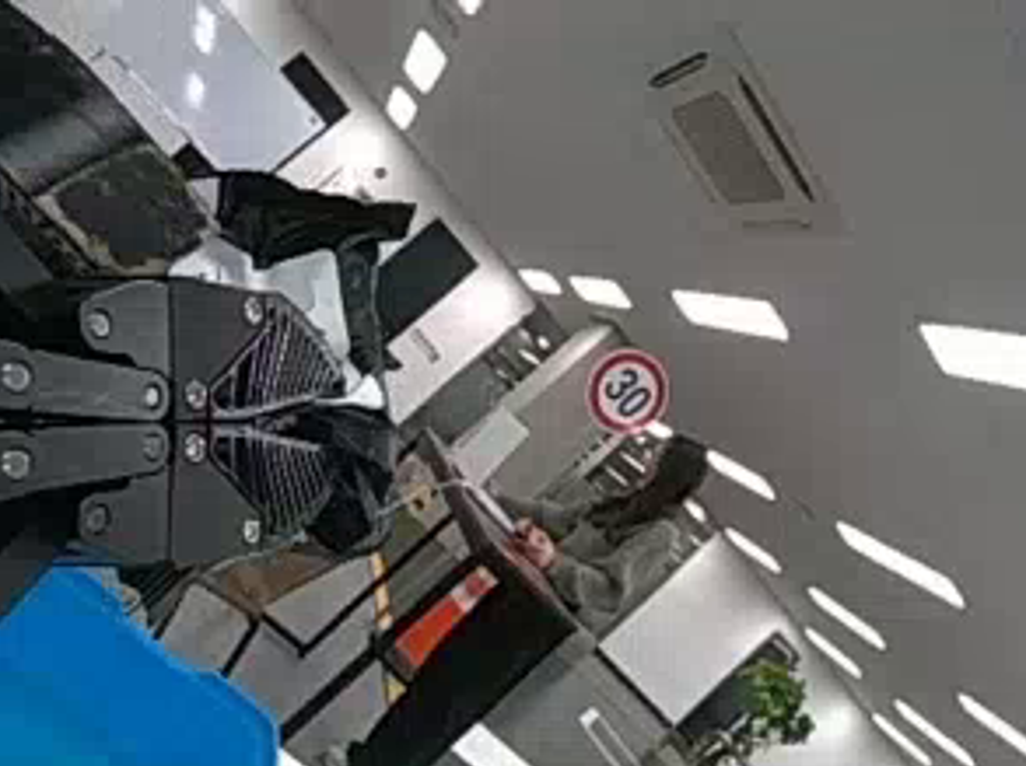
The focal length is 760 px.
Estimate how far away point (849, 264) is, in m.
3.216
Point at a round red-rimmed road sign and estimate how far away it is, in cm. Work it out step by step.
Location: (628, 389)
Opposite edges: (626, 348), (626, 431)
Apparent size = 431 - 348 = 83 px
Real size ≈ 46.1 cm
Depth = focal length · real size / apparent size = 760 · 46.1 / 83 = 422.1 cm
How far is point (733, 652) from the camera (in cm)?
781.8
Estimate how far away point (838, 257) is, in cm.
323.9
